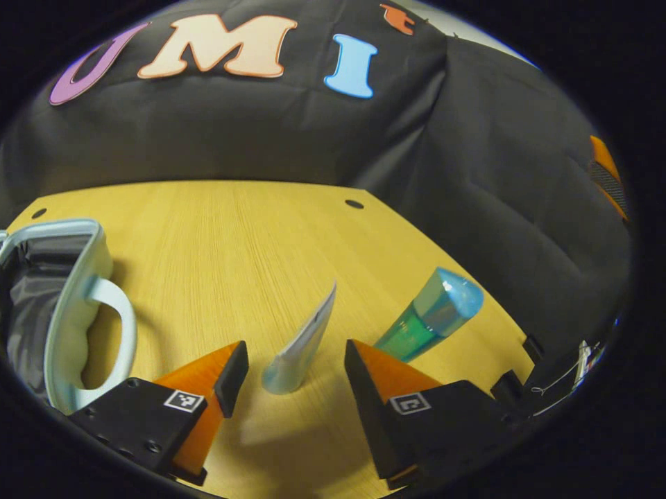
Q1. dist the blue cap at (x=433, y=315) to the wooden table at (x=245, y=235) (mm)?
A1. 295 mm

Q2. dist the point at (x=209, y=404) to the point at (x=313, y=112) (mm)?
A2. 638 mm

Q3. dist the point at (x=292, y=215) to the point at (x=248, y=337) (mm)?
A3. 299 mm

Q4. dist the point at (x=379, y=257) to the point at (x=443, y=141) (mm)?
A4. 561 mm

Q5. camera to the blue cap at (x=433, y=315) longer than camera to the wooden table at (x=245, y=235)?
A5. no

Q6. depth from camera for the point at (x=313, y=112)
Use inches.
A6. It's roughly 18.8 in from the lens.

